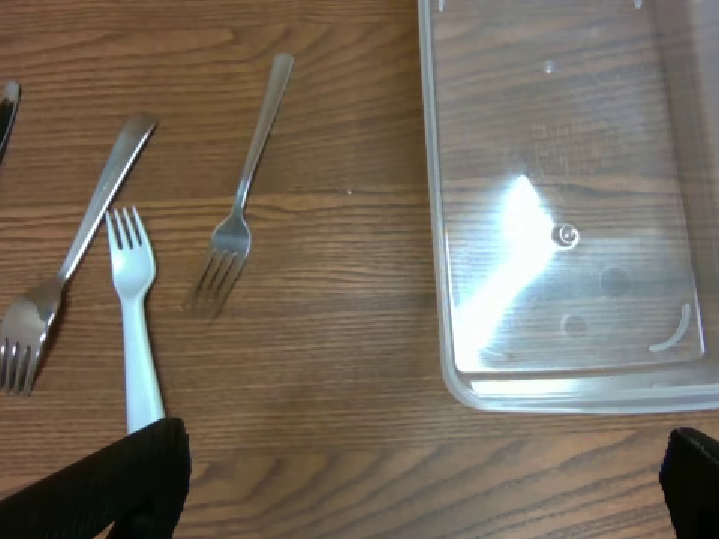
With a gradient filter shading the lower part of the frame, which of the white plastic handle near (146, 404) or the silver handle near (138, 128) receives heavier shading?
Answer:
The white plastic handle
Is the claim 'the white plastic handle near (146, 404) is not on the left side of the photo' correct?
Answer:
No
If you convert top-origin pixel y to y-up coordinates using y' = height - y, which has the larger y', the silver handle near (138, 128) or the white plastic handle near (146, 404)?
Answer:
The silver handle
